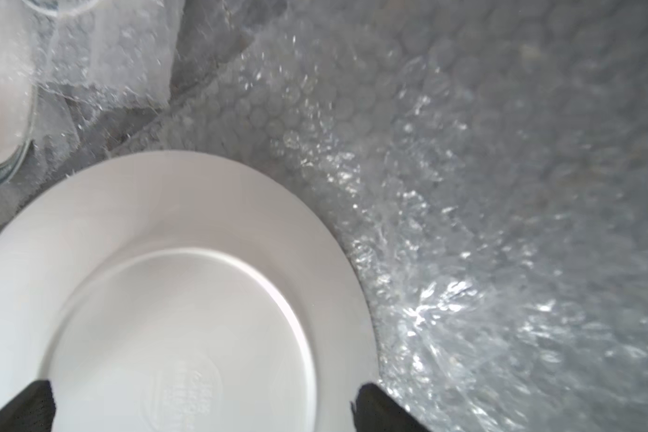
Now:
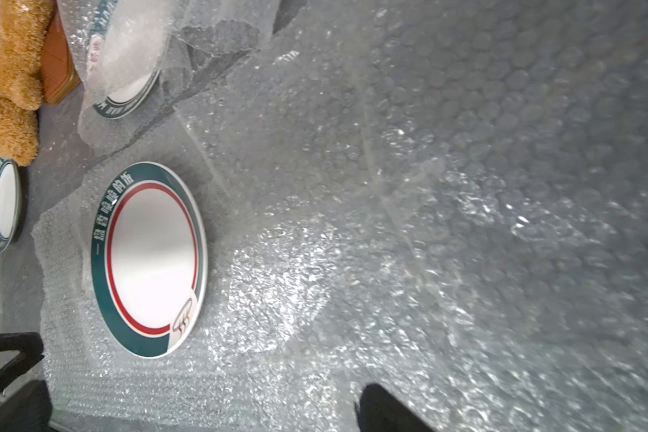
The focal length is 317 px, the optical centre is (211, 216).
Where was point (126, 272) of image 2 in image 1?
hidden
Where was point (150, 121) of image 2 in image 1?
[36, 190]
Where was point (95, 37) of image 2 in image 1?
out of view
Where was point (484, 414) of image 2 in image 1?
out of view
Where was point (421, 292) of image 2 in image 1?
out of view
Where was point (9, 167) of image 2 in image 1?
out of view
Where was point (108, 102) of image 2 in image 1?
out of view
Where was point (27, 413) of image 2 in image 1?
on the gripper
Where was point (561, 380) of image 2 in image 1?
out of view
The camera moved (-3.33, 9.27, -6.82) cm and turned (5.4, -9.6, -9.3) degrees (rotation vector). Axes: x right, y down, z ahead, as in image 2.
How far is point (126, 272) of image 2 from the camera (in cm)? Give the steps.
Match in image 1: hidden, so can't triangulate
Estimated depth ≈ 39.8 cm
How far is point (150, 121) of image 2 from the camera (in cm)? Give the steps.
Match in image 1: (36, 190)
Lens distortion: small, but non-square pixels can throw off triangulation
Estimated depth ≈ 38.8 cm
